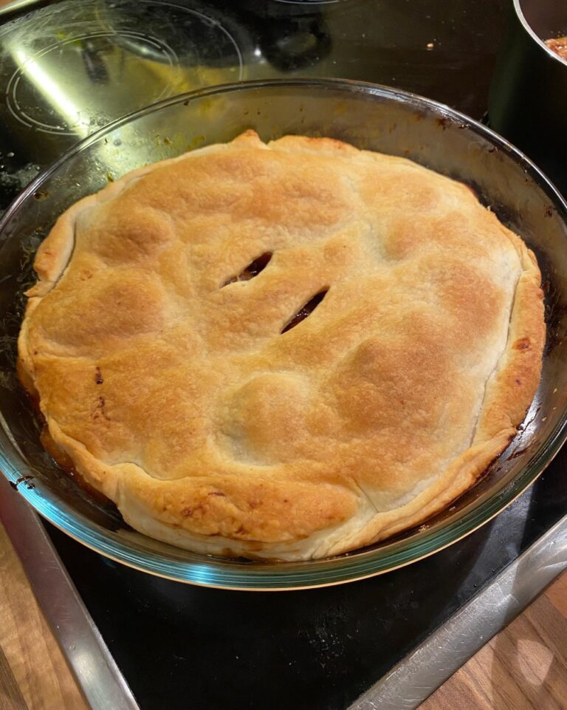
Input: Distance of the spot at (17, 544) from the lens?
Output: approx. 44 cm
Input: I want to know how far the golden brown pie crust located at (263, 389) is from the camera.
Output: approx. 42 cm
Input: Depth reading at the spot at (129, 318)?
Output: approx. 45 cm
Input: How much is the distance from the spot at (331, 287) to the steam vent slit located at (251, 269)?
Output: approx. 4 cm
Input: In this photo, does the spot at (331, 287) lie less than 30 cm from the point the shot was taken from? Answer yes or no.
Output: no
Input: The spot at (280, 117) or the steam vent slit located at (251, 269): which one is nearer the camera?
Output: the steam vent slit located at (251, 269)
Input: Can you measure the spot at (129, 318) to the golden brown pie crust located at (263, 389)?
Output: approx. 8 cm
Input: How far off is the spot at (280, 117) from the spot at (17, 544)?
Output: approx. 28 cm
